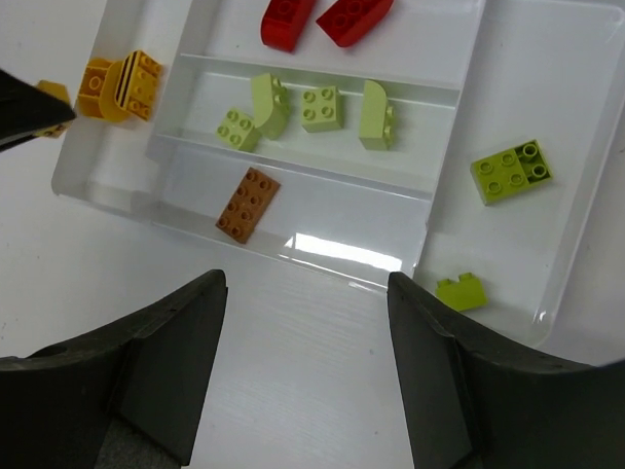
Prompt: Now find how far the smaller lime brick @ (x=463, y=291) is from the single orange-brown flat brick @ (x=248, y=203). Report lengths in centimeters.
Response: 19.6

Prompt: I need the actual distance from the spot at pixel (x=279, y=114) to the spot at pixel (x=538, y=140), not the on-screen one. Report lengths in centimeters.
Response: 21.0

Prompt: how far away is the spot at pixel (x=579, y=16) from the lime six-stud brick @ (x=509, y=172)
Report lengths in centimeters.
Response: 13.8

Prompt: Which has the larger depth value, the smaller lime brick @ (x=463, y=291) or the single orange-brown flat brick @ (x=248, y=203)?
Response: single orange-brown flat brick

